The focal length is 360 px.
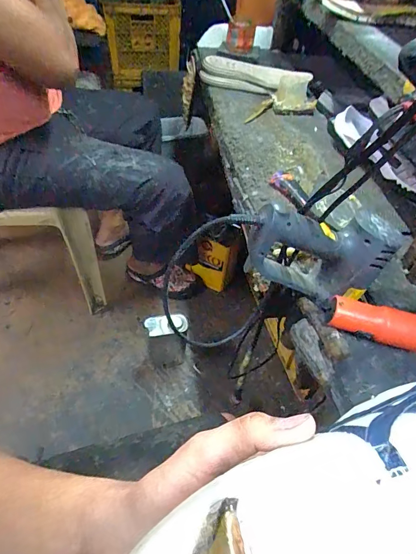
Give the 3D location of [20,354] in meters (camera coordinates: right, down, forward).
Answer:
(-0.569, 0.234, 1.095)

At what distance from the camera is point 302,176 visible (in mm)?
723

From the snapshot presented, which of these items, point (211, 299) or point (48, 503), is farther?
point (211, 299)

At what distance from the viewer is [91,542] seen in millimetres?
210

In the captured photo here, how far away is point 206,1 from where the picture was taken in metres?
1.868

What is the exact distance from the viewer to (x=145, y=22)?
1.600 meters

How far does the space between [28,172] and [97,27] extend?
0.992 metres

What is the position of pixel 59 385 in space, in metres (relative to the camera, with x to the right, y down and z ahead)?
(-0.425, 0.312, 1.034)

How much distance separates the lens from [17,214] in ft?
2.909

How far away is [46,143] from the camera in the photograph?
80.1 centimetres

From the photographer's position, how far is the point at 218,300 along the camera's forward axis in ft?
4.051

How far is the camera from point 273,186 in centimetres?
67.0

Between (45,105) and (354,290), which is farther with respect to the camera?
(45,105)

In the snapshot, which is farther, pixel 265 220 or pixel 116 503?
pixel 265 220

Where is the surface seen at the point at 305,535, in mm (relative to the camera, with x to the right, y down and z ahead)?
(46, 123, 172)

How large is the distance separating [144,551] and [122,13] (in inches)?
76.08

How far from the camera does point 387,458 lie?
0.180 meters

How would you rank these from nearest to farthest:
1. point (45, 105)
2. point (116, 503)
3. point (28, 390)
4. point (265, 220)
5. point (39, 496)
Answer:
point (116, 503) → point (39, 496) → point (265, 220) → point (45, 105) → point (28, 390)

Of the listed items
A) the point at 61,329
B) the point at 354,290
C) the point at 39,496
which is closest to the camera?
the point at 39,496

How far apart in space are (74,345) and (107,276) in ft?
0.937

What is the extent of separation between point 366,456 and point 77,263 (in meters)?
1.011

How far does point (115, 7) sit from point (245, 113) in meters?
1.143

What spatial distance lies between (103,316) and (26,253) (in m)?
0.417
